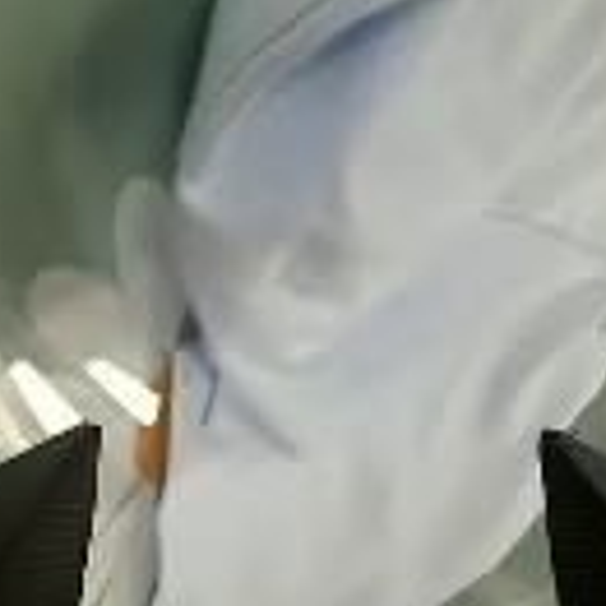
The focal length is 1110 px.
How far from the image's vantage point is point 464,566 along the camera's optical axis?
1.172ft

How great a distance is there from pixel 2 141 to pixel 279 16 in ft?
0.18

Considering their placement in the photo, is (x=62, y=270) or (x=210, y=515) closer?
(x=62, y=270)

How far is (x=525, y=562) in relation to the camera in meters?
0.42

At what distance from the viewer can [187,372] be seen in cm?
23.2

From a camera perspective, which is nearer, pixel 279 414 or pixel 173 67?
pixel 173 67

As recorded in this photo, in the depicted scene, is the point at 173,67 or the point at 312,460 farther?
the point at 312,460

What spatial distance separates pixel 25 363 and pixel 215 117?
0.181 ft

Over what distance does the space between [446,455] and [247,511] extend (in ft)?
0.23

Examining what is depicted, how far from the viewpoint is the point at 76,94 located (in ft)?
0.58

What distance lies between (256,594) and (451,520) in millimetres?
73

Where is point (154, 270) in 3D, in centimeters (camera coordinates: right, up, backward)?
(-2.8, 0.6, -21.1)

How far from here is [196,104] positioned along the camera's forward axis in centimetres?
19.5

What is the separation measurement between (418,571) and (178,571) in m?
0.10

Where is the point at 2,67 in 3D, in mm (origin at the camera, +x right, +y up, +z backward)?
(-44, 35, -166)

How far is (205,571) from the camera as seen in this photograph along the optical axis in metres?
0.27

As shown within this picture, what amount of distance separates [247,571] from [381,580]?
0.202ft

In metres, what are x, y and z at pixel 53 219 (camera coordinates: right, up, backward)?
(-0.042, 0.014, -0.187)

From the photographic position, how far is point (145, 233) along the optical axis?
0.20m

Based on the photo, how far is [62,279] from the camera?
19.6 centimetres

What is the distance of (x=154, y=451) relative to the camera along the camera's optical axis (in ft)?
0.78
